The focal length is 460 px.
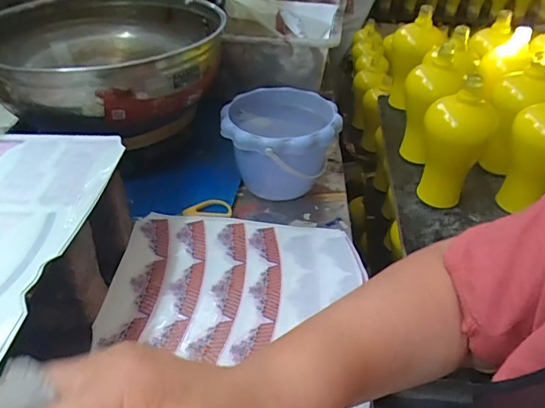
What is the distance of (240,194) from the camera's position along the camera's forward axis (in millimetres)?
659

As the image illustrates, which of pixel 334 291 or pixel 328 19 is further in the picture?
pixel 328 19

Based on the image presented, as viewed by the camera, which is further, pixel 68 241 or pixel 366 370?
pixel 68 241

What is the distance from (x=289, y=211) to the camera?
62.6 centimetres

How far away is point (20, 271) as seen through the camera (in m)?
0.36

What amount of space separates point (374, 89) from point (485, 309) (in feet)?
3.77

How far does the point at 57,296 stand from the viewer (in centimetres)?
41.6

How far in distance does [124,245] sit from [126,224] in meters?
0.03

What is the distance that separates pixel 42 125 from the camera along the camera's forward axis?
566mm

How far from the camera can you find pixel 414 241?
691 mm

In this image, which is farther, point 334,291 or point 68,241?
point 334,291

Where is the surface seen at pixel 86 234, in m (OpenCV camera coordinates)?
(-0.176, 0.029, 0.432)

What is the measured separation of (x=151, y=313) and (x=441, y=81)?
62.0 cm

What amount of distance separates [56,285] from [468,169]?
24.34 inches

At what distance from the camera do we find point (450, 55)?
0.78 m

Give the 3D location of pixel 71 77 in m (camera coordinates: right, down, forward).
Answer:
(-0.217, -0.137, 0.494)

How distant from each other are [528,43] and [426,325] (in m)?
0.80

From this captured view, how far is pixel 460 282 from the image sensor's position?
32.1 centimetres

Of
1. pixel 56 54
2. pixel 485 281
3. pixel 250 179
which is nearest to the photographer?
pixel 485 281

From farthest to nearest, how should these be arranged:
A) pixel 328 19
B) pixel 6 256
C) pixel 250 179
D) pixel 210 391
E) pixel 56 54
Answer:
pixel 328 19 > pixel 56 54 > pixel 250 179 > pixel 6 256 > pixel 210 391

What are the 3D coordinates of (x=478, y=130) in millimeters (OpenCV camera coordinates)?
(311, -111, 691)

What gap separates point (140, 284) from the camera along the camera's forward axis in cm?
51.2

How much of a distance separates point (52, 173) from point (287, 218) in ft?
0.95
